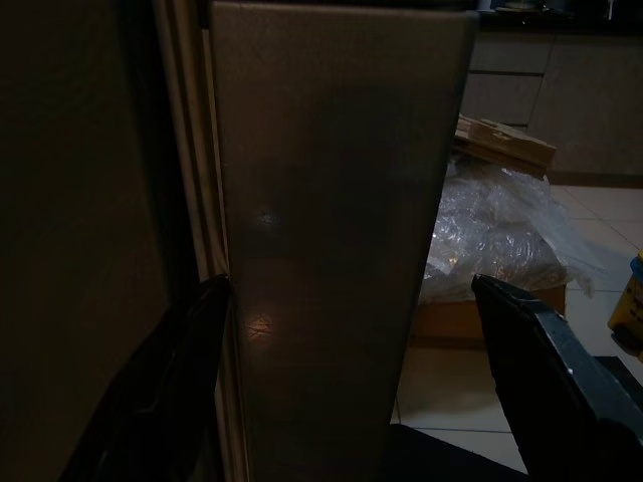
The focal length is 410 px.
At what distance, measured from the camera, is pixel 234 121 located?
0.082m

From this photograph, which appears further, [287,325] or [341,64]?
[287,325]

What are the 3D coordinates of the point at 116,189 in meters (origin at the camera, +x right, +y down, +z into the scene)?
(-0.052, -0.012, 0.099)

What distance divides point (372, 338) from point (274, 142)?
0.062 metres

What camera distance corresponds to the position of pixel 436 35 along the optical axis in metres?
0.074

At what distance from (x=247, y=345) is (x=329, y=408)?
38 mm

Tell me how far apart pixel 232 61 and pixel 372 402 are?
106 millimetres

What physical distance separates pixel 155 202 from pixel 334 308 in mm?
53

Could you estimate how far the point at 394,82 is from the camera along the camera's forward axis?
7.8 cm

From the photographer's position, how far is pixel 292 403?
131 millimetres

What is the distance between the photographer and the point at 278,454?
0.147 meters

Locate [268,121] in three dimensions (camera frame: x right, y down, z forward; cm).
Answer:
(-1.2, -2.3, 8.1)

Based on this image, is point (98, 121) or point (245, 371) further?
point (245, 371)

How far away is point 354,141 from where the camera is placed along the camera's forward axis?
84 millimetres

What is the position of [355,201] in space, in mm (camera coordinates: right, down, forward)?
(5, -8, 91)

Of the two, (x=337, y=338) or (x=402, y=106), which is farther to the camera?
(x=337, y=338)

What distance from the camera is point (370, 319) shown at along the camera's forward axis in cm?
11.1

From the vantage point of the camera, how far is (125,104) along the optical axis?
0.089 meters

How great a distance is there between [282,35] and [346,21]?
11 mm

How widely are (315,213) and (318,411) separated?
7.4 cm

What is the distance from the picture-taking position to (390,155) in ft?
0.282
